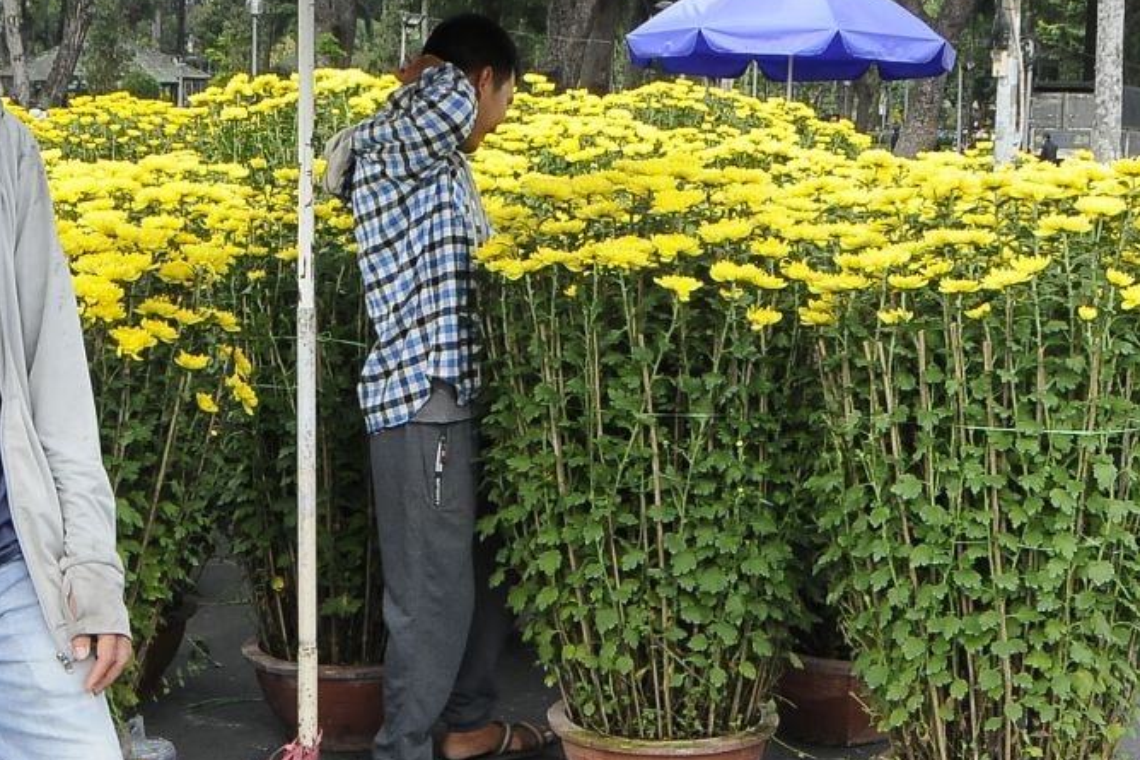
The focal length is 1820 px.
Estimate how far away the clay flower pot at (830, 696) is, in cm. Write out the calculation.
Edges: (778, 733), (881, 733)
Actual span ~ 27.7 cm
Span in pixels = 881 - 778 = 103 px
Depth = focal length * actual span / span in pixels = 1820 * 27.7 / 103 = 489.5 cm
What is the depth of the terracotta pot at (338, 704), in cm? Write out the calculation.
Edges: (243, 656), (383, 679)
Actual span ~ 37.5 cm
Span in pixels = sqrt((383 - 243)**2 + (679 - 656)**2) = 142 px
Depth = focal length * actual span / span in pixels = 1820 * 37.5 / 142 = 480.6 cm
